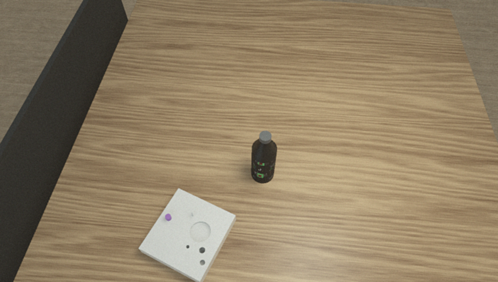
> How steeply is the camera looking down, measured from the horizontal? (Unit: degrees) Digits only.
57
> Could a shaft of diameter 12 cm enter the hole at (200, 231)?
No
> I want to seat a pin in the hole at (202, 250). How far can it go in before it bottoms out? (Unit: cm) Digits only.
3
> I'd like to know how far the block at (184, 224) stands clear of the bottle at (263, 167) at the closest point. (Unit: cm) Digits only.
12
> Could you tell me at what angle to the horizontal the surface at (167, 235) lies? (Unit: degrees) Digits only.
0
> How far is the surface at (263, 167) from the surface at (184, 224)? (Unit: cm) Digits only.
25
